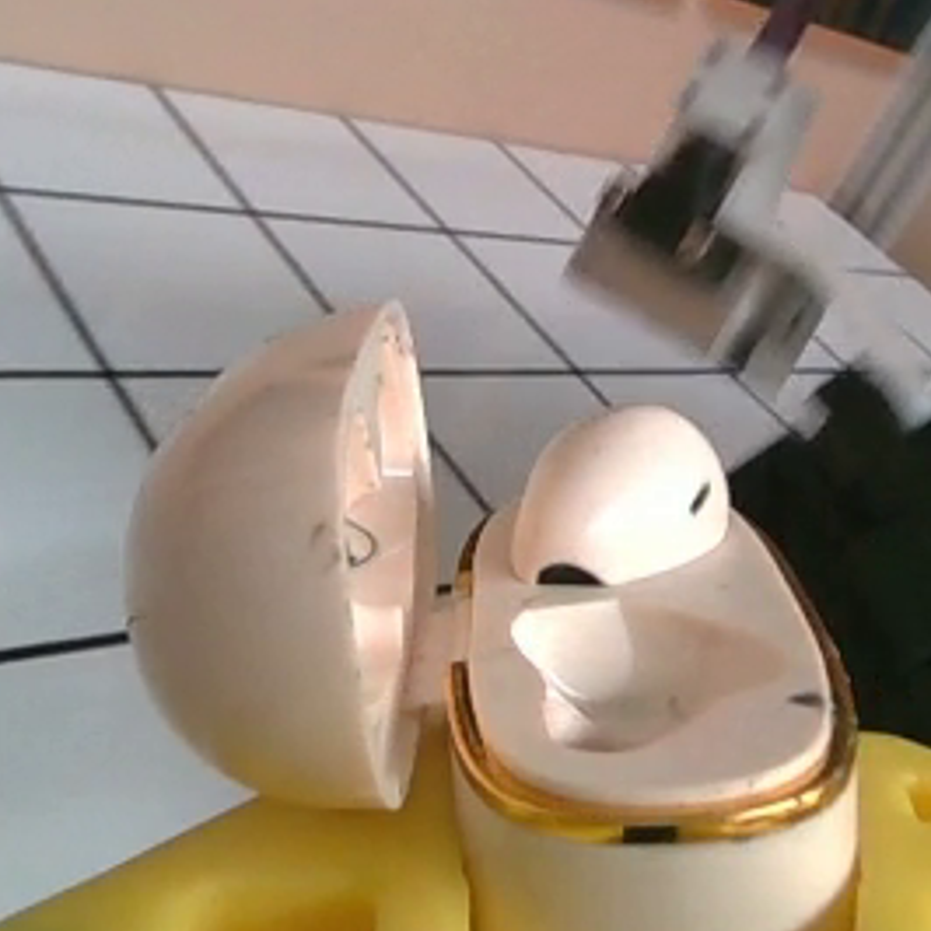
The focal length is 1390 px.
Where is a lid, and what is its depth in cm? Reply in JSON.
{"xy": [285, 516], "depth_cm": 6.8}
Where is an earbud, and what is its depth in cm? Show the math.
Position in the image: (628, 498)
Edges: (516, 526), (721, 468)
Span in the image = sqrt((721 - 516)^2 + (526 - 468)^2) = 213 px
Real span ≈ 1.4 cm
Distance from the camera = focal length * real span / span in the image = 1390 * 1.4 / 213 = 9.1 cm
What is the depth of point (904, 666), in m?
0.202
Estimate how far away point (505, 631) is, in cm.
8.0
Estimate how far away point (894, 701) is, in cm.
20.8
